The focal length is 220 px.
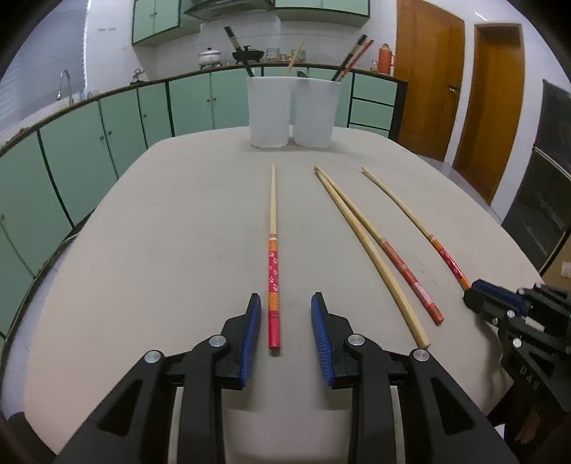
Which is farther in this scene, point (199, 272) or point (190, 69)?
point (190, 69)

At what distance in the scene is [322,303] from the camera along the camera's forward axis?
0.358ft

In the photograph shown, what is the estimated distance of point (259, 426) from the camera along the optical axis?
0.08 metres

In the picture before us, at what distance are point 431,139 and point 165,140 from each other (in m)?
2.67

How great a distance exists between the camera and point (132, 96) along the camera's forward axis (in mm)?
1075

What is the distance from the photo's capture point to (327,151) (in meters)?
0.34

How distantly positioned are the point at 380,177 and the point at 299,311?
231mm

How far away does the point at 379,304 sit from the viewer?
0.13 meters

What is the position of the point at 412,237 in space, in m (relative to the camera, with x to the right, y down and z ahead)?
(0.119, -0.005, 0.181)

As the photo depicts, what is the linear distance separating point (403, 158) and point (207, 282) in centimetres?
39.7

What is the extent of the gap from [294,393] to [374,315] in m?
0.07

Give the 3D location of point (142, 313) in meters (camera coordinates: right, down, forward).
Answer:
(-0.094, 0.046, 0.116)

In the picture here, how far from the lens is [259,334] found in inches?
4.50

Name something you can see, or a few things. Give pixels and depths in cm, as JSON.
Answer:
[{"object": "beige table", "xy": [160, 250], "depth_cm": 15.8}]

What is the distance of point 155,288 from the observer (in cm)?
13.1

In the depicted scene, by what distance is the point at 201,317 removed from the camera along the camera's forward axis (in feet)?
0.39

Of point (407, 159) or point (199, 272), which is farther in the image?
point (407, 159)
